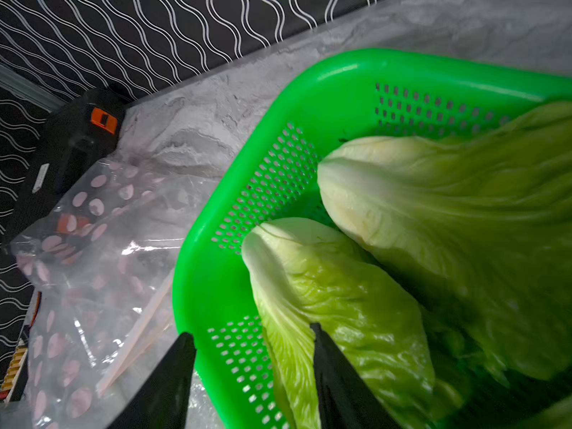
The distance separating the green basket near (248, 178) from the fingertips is 14.7 cm.
